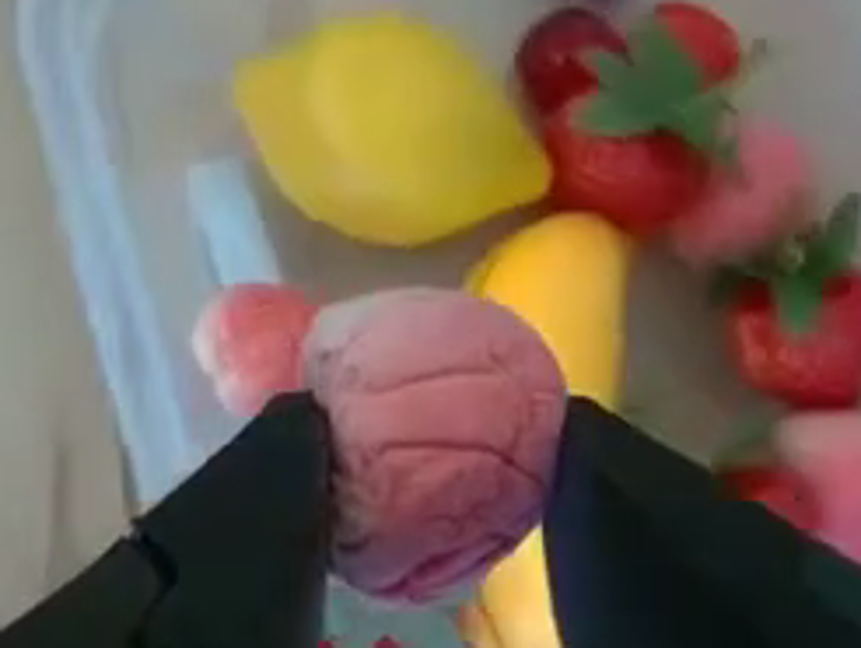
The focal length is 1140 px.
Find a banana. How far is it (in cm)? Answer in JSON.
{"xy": [572, 288], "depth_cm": 21.2}
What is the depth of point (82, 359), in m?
0.224
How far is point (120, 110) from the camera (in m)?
0.239
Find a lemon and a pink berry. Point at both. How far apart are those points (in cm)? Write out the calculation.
Lemon: pixel (390, 131), depth ≈ 20.9 cm
Pink berry: pixel (428, 408), depth ≈ 9.2 cm
Offset in the image plane ≈ 3.4 cm
Depth offset = 20.9 − 9.2 = 11.7 cm
Distance = √(offset in the image plane² + depth offset²) = √(3.4² + 11.7²) = 12.2 cm
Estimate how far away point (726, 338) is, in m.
0.236
